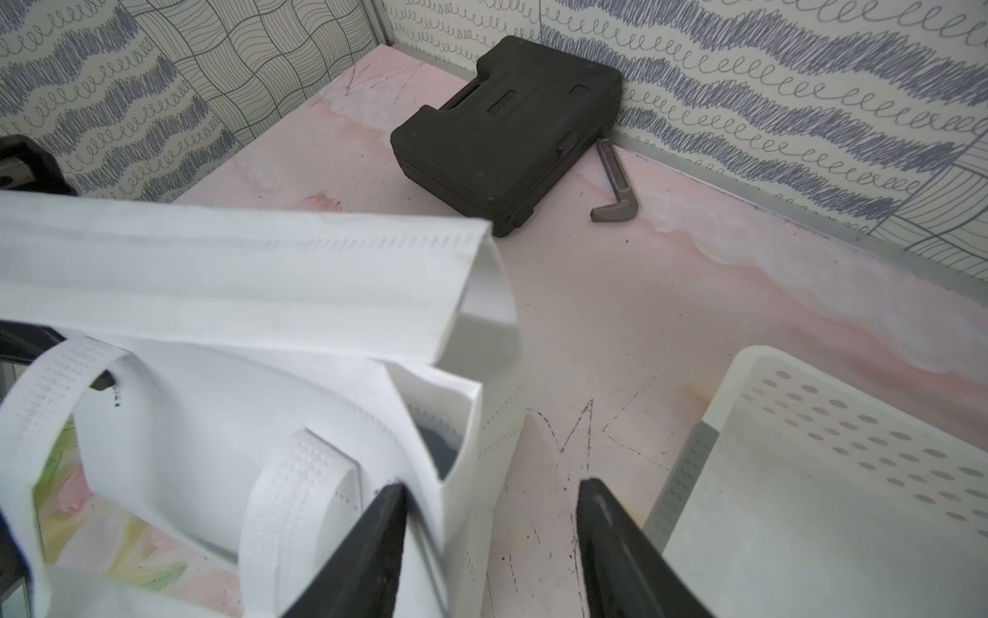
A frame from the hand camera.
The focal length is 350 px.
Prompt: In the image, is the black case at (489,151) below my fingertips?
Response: No

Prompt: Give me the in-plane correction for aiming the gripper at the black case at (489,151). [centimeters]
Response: Left: 0.4cm; up: 5.7cm

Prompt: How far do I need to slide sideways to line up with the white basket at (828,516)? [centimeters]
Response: Right: 23.5cm

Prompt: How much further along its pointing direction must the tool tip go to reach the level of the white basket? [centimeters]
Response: 9.2cm

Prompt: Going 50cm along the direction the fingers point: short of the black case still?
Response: No

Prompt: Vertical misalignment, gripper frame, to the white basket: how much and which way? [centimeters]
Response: Down: 14.4cm

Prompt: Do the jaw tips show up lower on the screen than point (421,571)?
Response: No

